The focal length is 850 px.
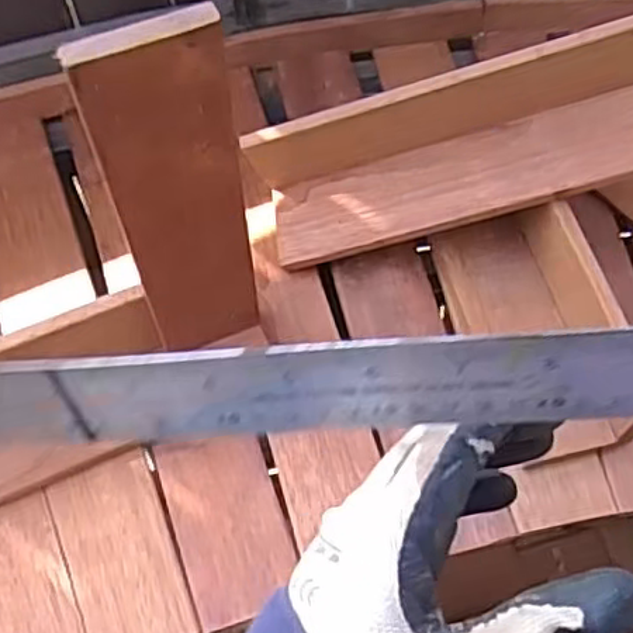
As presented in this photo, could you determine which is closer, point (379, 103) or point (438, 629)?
point (438, 629)

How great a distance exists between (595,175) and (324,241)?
0.190m

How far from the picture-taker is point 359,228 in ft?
1.945

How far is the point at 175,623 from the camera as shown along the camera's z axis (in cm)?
49.4

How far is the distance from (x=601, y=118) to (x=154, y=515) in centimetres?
38.3

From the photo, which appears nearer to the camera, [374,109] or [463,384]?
[463,384]

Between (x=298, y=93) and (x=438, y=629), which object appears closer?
(x=438, y=629)

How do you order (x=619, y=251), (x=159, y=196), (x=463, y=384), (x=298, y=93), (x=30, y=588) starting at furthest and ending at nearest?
(x=298, y=93), (x=619, y=251), (x=30, y=588), (x=159, y=196), (x=463, y=384)

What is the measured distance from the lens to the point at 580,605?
24.9cm

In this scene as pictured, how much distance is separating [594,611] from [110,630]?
32.7 cm

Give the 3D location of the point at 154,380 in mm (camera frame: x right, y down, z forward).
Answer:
(-49, 19, 263)

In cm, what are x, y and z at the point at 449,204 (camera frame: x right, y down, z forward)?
(9.0, -7.6, 57.1)

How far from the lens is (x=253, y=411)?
0.267m

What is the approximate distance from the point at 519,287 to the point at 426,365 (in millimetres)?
359

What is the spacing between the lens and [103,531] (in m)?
0.518

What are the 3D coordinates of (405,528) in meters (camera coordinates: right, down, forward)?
(0.029, 0.068, 0.273)

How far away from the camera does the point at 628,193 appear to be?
60.4 cm

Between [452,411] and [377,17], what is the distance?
20.77 inches

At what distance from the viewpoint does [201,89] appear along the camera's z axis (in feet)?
1.222

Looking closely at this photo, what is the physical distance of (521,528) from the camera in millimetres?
518

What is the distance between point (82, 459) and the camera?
54.1 centimetres

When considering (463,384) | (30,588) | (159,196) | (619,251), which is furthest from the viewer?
(619,251)

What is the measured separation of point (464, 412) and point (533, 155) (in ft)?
1.181
